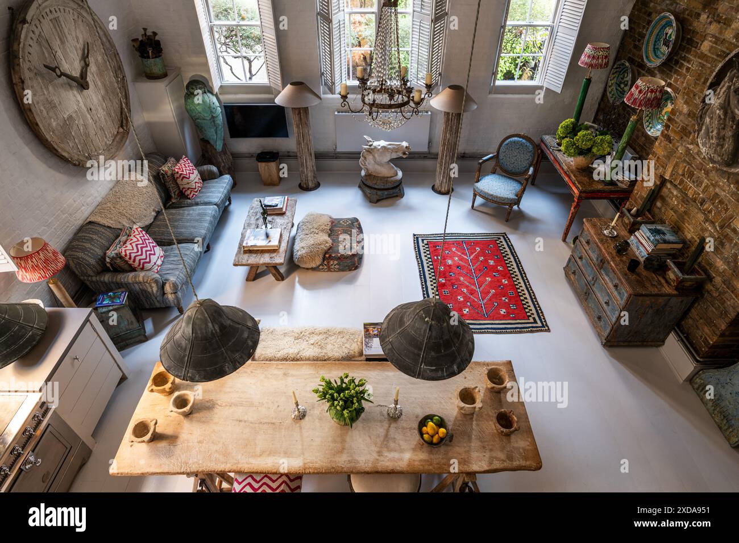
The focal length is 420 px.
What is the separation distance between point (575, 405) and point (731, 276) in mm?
1732

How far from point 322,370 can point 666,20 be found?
5642 mm

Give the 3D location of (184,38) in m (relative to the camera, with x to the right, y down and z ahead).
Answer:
(-2.62, -3.30, 5.96)

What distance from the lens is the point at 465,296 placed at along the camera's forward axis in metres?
5.05

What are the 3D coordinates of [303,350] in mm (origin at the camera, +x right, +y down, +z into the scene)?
(-608, 728, 3863)

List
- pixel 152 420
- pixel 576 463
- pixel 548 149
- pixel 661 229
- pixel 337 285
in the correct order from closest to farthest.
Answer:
pixel 152 420
pixel 576 463
pixel 661 229
pixel 337 285
pixel 548 149

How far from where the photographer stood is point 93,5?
501 centimetres

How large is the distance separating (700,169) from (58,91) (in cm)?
640

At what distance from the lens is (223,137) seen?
6742 mm

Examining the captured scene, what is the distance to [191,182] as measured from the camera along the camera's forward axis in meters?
5.86

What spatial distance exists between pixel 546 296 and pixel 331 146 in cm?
415

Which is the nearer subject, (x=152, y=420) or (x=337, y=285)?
(x=152, y=420)

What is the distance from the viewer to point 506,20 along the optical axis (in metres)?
5.96

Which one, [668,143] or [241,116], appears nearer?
[668,143]

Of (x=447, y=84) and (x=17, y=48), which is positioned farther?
(x=447, y=84)

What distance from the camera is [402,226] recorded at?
6.14 m

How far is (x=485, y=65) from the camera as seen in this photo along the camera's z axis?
6.27 m

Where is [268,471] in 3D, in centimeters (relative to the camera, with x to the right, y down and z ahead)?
(-66, 130, 275)

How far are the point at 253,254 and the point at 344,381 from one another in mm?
2567

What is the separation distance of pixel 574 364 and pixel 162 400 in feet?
12.6

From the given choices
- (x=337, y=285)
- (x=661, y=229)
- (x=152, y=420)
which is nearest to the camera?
(x=152, y=420)

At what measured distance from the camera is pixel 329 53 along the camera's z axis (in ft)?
20.0

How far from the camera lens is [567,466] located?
3537 millimetres
